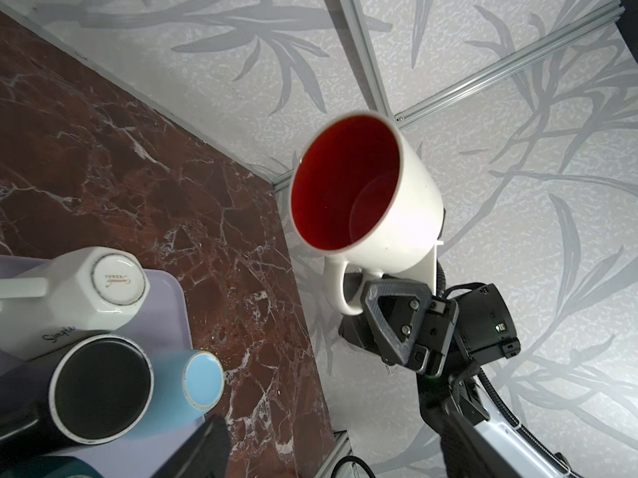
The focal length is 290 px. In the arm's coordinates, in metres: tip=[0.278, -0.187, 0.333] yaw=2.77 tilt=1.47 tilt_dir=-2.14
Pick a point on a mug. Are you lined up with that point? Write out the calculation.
Mug: pixel (411, 212)
Spot straight below the gripper: left of the picture
Error right in the picture ≈ 0.012 m
Error up in the picture ≈ 0.109 m
Picture right, in the arm's axes = (cos(yaw), sin(yaw)) = (cos(2.77), sin(2.77)) = (-0.932, 0.363)
Picture up, in the arm's axes = (-sin(yaw), cos(yaw)) = (-0.363, -0.932)
Move = error right · picture right + error up · picture up = 0.012 · (-0.932, 0.363) + 0.109 · (-0.363, -0.932) = (-0.051, -0.097) m
Target = tip + move = (0.278, -0.187) + (-0.051, -0.097) = (0.227, -0.284) m
Distance to move = √((-0.051)² + (-0.097)²) = 0.110 m
Lined up (within 0.02 m)? 0.110 ≥ 0.02, so no
